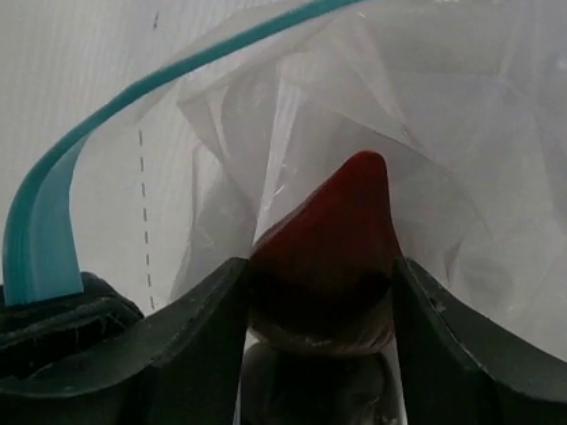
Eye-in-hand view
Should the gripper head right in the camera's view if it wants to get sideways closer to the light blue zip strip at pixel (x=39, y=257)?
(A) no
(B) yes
(A)
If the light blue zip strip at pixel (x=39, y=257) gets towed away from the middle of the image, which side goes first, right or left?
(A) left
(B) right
(A)
